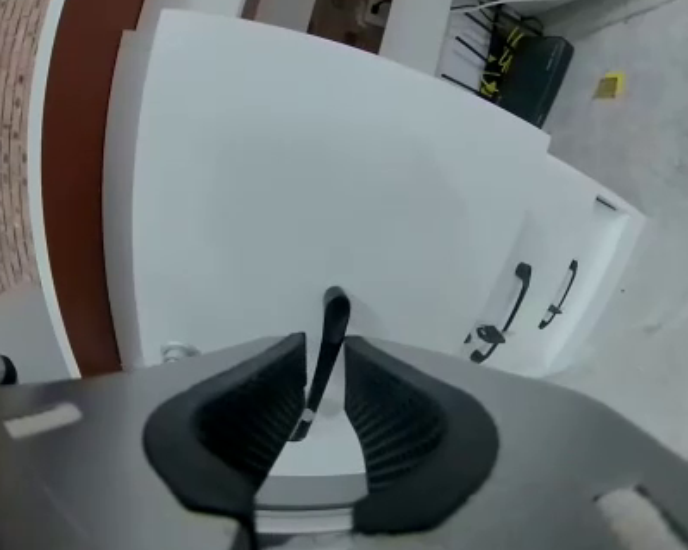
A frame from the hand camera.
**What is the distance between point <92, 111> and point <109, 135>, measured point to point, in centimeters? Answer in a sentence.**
The distance from point <92, 111> to point <109, 135> is 2.5 cm.

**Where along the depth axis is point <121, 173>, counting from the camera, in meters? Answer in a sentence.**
The camera sees point <121, 173> at a depth of 0.143 m.

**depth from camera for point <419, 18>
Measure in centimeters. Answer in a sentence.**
The distance between the lens and point <419, 18> is 43.2 cm.

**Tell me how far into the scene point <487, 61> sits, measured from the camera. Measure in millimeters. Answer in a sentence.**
From the lens, point <487, 61> is about 582 mm away.

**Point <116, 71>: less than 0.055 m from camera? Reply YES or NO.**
NO

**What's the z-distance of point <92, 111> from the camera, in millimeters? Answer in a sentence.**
Point <92, 111> is at a depth of 103 mm.

